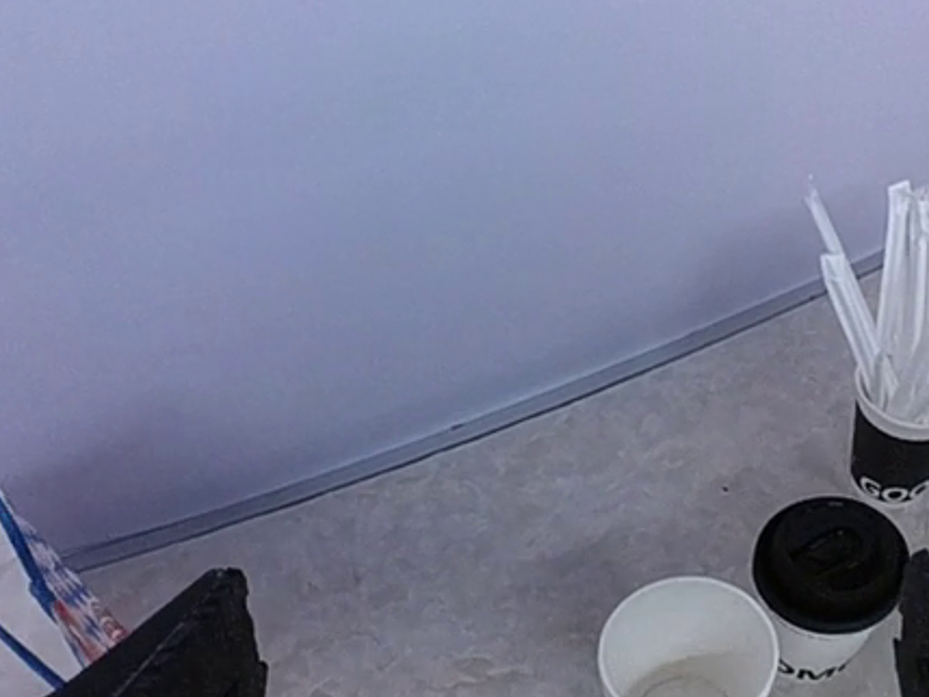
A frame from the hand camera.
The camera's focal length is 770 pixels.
Q: Would moving right or moving left take the gripper toward the black lid?
A: Right.
Q: Seen in this image, does the gripper lie right or left of the cup?
A: Left.
